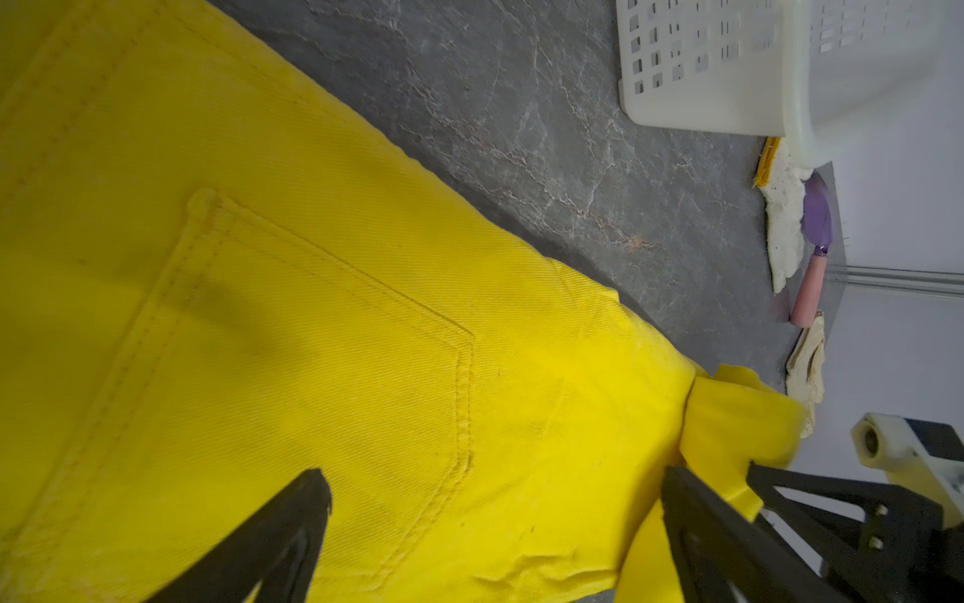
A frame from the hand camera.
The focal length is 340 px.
What move do the gripper fingers need, in their own frame, to reach the white perforated basket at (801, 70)? A rough figure will do. Spell it out.
Right by one hundred twenty-three millimetres, up by one hundred three millimetres, forward by ninety-one millimetres.

